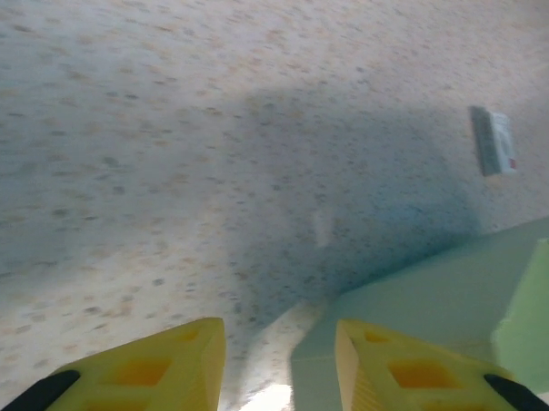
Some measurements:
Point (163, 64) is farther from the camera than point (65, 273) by 3.1 centimeters.
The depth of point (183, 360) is 6.7 centimeters.
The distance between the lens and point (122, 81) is 14.7 centimeters.
